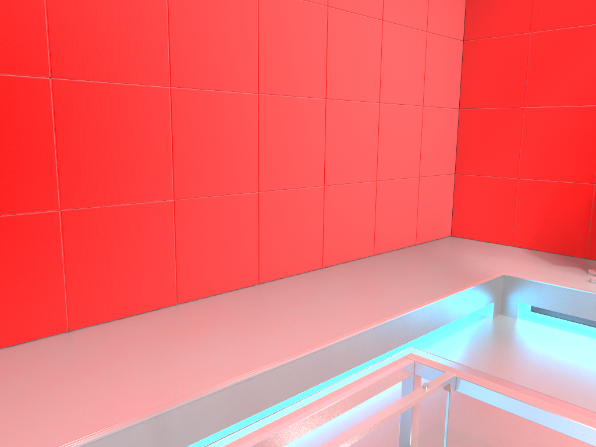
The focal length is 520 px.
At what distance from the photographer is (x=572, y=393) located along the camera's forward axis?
2151mm

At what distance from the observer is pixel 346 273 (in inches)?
119

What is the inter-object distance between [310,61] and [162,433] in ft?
6.71

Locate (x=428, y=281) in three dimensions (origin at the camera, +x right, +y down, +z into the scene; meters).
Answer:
(0.72, 0.32, 2.88)

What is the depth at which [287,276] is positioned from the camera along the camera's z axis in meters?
2.93

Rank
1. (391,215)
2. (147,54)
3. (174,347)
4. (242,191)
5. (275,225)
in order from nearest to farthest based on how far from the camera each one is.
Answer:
(174,347)
(147,54)
(242,191)
(275,225)
(391,215)

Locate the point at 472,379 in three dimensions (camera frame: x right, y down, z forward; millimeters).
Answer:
(268, 240, 792)

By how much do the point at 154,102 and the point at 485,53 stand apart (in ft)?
8.62

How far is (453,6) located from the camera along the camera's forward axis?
3735 mm

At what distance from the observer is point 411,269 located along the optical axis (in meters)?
3.13

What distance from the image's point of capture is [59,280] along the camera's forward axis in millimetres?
2049

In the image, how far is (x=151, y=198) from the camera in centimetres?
228

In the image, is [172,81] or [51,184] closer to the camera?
[51,184]

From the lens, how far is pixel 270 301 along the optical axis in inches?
98.5

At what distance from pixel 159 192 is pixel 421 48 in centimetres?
218

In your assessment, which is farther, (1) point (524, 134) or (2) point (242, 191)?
(1) point (524, 134)

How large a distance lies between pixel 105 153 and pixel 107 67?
340 millimetres

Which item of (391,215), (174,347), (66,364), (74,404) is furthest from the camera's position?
(391,215)

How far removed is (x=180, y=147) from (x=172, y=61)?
374mm

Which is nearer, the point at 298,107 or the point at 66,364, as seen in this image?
the point at 66,364

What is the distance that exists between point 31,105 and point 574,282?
2814 mm

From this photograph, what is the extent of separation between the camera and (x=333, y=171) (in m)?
3.08

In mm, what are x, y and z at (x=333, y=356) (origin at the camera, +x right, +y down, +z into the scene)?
(139, 524, 2034)
